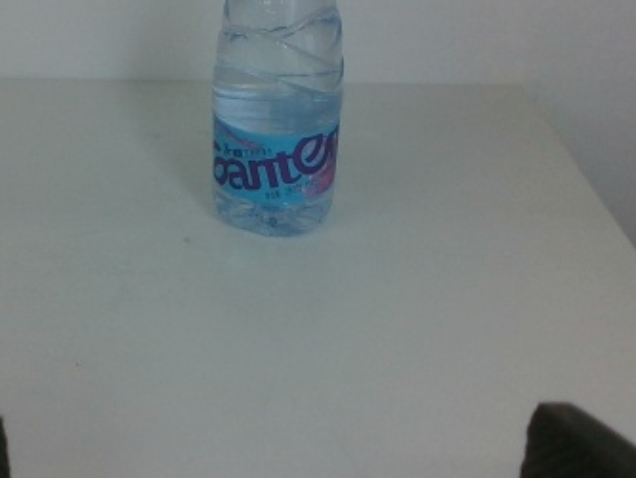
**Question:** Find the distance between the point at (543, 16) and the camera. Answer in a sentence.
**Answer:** Measured from the camera, the point at (543, 16) is 0.634 meters away.

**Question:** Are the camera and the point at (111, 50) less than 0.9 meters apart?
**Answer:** Yes

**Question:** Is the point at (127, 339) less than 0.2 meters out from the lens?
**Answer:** No

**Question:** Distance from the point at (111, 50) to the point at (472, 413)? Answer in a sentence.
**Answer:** Taking depth into account, the point at (472, 413) and the point at (111, 50) are 0.401 meters apart.

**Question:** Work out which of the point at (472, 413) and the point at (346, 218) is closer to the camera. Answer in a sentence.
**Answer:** The nearer to the camera, of the point at (472, 413) and the point at (346, 218), is the point at (472, 413).

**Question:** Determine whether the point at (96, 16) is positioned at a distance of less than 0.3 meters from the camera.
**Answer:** No

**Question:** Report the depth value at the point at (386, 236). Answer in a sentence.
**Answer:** The point at (386, 236) lies at roughly 0.469 meters from the camera.

